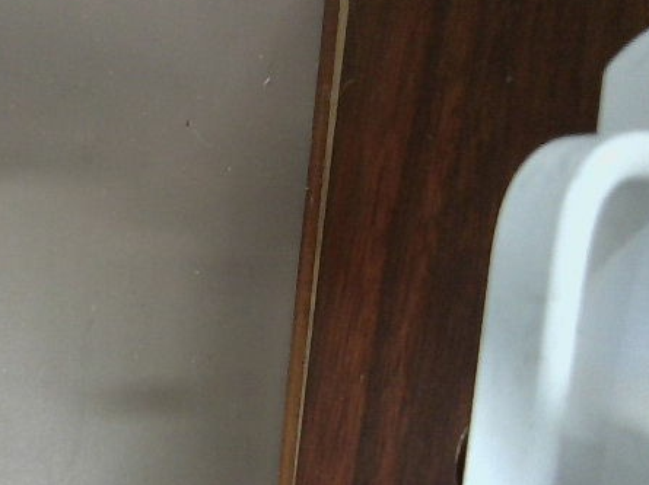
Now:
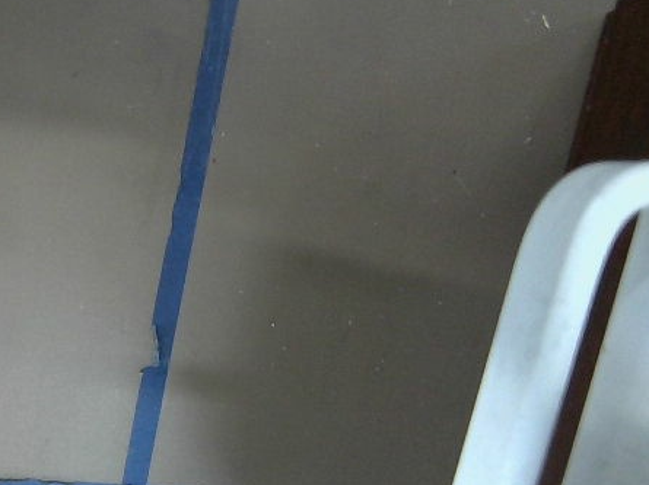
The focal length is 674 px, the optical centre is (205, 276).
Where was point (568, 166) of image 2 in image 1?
[318, 109]
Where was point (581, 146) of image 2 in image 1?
[329, 84]
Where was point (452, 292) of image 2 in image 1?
[210, 257]
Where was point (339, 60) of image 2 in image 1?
[22, 4]
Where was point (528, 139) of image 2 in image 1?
[267, 79]
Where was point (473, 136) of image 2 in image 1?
[202, 80]
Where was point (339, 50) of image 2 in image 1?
out of view
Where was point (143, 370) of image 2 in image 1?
out of view
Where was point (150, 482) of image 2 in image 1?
out of view
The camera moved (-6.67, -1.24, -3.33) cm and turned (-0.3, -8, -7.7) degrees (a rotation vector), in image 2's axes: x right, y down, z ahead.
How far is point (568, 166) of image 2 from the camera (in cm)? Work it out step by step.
In image 1: (318, 109)
Lens distortion: small
With the camera's turn undone = (318, 109) rotated by (0.3, 8, 7.7) degrees = (440, 123)
Disparity in x = 440 - 568 = -128 px
Pixels from centre = 440 - 205 = 235 px
Depth = (focal length · move right - pixels from centre · move ahead) / disparity = (674 · (-6.67) - 235 · (-3.33)) / (-128) = (-4495.58 - (-782.55)) / (-128) = -3713.03 / (-128) = 29.0 cm
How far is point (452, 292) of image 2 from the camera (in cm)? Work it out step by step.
In image 1: (210, 257)
Lens distortion: small
With the camera's turn undone = (210, 257) rotated by (0.3, 8, 7.7) degrees = (307, 260)
Disparity in x = 307 - 452 = -145 px
Pixels from centre = 307 - 205 = 102 px
Depth = (focal length · move right - pixels from centre · move ahead) / disparity = (674 · (-6.67) - 102 · (-3.33)) / (-145) = (-4495.58 - (-339.66)) / (-145) = -4155.92 / (-145) = 28.7 cm
